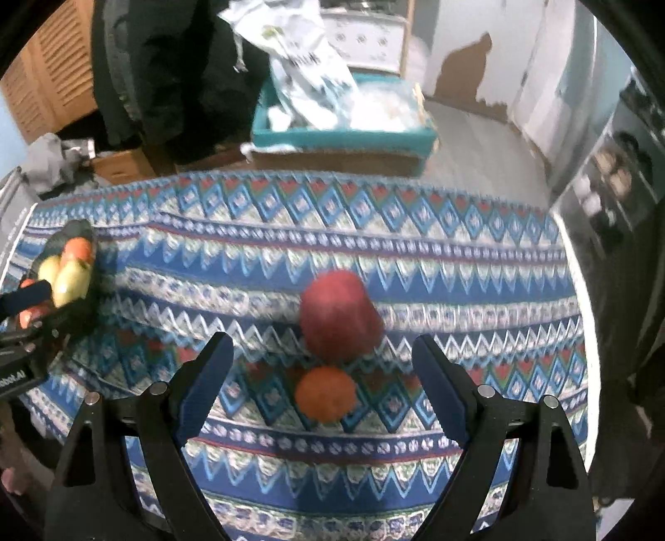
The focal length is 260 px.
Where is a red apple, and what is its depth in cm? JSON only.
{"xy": [340, 322], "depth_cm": 17.8}
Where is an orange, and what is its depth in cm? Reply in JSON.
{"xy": [326, 391], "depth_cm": 17.6}
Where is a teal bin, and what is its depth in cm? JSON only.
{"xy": [416, 141], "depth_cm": 41.9}
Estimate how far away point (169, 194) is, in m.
0.278
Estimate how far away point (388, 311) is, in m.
0.248
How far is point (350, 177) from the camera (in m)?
0.296
